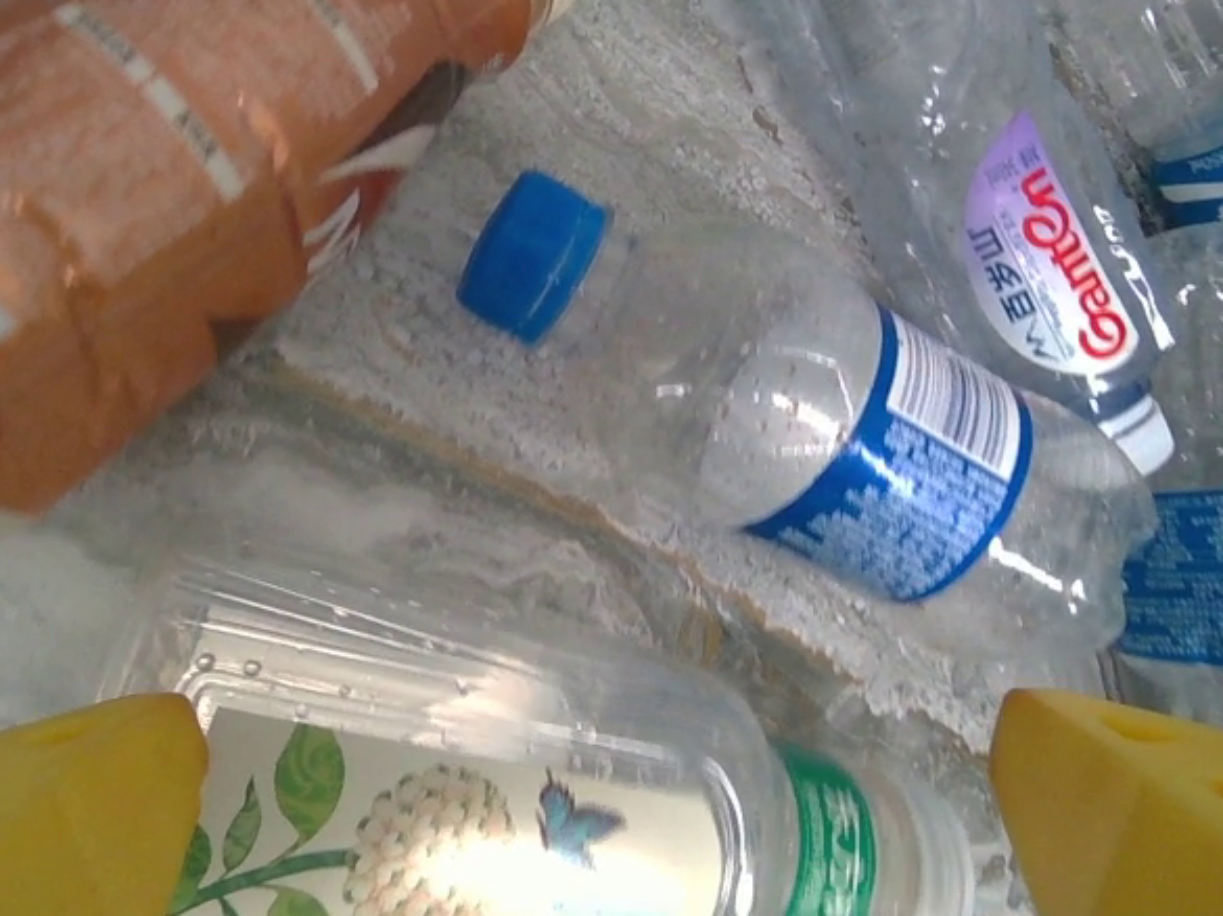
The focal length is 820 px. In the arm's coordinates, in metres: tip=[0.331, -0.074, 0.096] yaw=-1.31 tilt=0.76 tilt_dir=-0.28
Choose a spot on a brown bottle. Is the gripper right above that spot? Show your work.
Brown bottle: pixel (162, 132)
Going straight down, the gripper lands at: (412, 672)
Error right in the picture ≈ -0.050 m
Error up in the picture ≈ 0.074 m
Picture right, in the arm's axes = (cos(yaw), sin(yaw)) = (cos(-1.31), sin(-1.31)) = (0.258, -0.966)
Picture up, in the arm's axes = (-sin(yaw), cos(yaw)) = (0.966, 0.258)
Move = error right * picture right + error up * picture up = -0.050 * (0.258, -0.966) + 0.074 * (0.966, 0.258) = (0.059, 0.067) m
New position = tip + move = (0.331, -0.074) + (0.059, 0.067) = (0.390, -0.007) m
Length of the move = sqrt(0.059^2 + 0.067^2) = 0.089 m
Lined up (within 0.02 m)? 0.089 >= 0.02, so no
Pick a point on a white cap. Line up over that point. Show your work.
White cap: pixel (1142, 431)
Going straight down, the gripper lands at: (412, 672)
Error right in the picture ≈ 0.175 m
Error up in the picture ≈ 0.056 m
Picture right, in the arm's axes = (cos(yaw), sin(yaw)) = (cos(-1.31), sin(-1.31)) = (0.258, -0.966)
Picture up, in the arm's axes = (-sin(yaw), cos(yaw)) = (0.966, 0.258)
Move = error right * picture right + error up * picture up = 0.175 * (0.258, -0.966) + 0.056 * (0.966, 0.258) = (0.099, -0.155) m
New position = tip + move = (0.331, -0.074) + (0.099, -0.155) = (0.430, -0.229) m
Length of the move = sqrt(0.099^2 + (-0.155)^2) = 0.184 m
Already lined up (within 0.02 m)? 0.184 >= 0.02, so no
